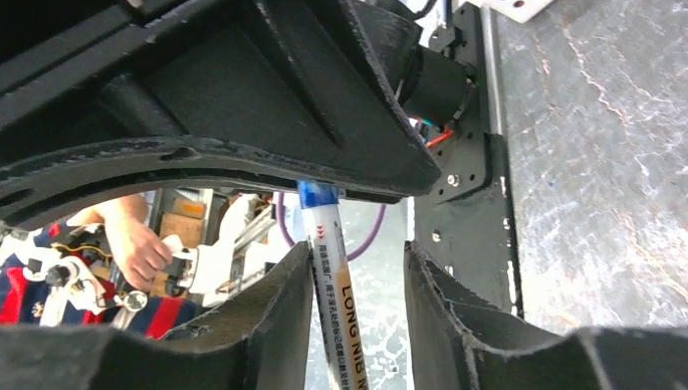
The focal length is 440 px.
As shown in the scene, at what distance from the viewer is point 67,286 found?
34.55 inches

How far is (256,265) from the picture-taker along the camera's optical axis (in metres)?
0.807

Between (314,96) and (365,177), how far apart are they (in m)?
0.027

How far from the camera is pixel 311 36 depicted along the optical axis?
0.414 ft

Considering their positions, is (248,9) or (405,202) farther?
(405,202)

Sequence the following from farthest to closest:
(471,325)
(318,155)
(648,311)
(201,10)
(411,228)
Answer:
(411,228) → (648,311) → (318,155) → (201,10) → (471,325)

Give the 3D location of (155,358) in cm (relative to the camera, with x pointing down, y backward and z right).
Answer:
(1.6, -4.2, -1.8)

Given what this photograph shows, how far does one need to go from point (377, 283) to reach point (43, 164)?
0.406 meters

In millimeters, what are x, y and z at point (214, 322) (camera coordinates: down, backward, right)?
(24, -81, -24)

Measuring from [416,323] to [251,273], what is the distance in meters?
0.739

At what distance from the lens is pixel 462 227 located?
367mm

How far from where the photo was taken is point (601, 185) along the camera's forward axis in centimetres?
26.5

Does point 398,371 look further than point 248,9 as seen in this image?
Yes

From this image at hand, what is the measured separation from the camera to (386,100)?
0.133 meters

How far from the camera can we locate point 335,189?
13.4 cm

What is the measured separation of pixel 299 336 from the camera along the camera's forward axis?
108mm

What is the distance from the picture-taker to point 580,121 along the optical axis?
0.951 ft

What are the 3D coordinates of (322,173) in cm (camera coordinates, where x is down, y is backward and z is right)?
(-0.6, -12.2, -0.6)

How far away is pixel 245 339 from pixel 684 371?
0.056m

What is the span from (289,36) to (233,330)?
0.271ft

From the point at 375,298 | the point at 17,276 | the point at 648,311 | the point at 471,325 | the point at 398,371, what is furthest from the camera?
the point at 17,276

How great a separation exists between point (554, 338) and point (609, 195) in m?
0.231

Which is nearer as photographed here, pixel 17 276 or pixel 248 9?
pixel 248 9
